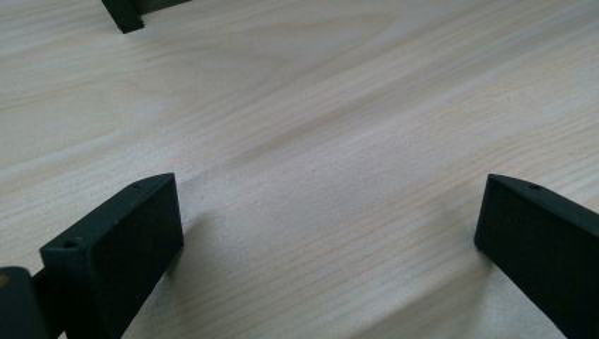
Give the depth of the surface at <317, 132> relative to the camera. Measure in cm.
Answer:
approx. 16.2 cm
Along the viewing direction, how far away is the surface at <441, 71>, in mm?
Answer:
approx. 184 mm
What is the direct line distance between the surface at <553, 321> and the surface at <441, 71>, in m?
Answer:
approx. 0.147 m
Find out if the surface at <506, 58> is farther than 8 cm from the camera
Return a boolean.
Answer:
true
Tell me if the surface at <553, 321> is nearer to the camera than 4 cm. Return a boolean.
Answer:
false
